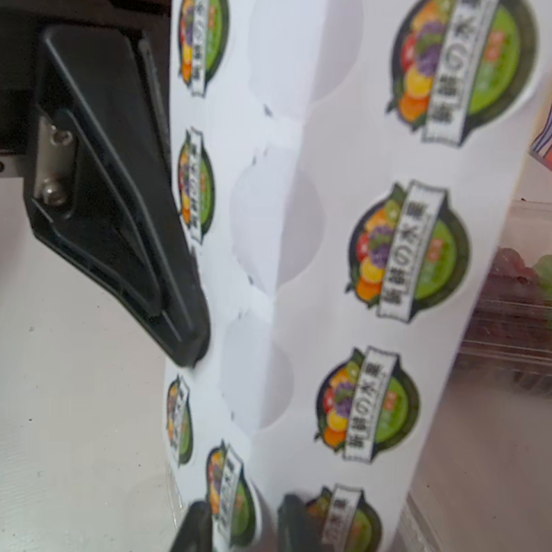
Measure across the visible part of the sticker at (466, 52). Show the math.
True size ≈ 1.9 cm
Edge pixels: (414, 6), (517, 97)
Size in the image = √((517 - 414)² + (97 - 6)²) = 137 px
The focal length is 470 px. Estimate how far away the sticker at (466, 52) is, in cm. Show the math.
Depth = focal length · true size / size in the image = 470 · 1.9 / 137 = 6.5 cm
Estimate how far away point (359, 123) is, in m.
0.072
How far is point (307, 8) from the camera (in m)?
0.070
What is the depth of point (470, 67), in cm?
6.6
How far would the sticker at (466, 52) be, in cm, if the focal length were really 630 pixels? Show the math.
Depth = focal length · true size / size in the image = 630 · 1.9 / 137 = 8.7 cm
